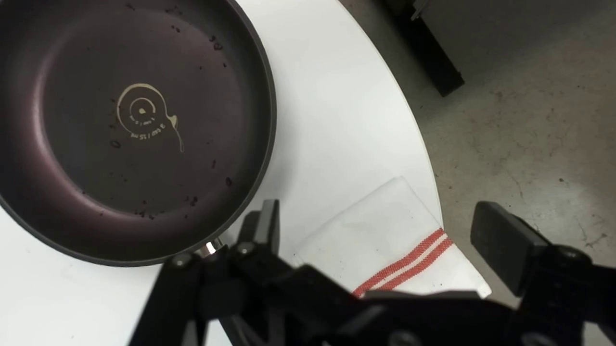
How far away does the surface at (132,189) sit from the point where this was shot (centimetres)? 41.3 centimetres
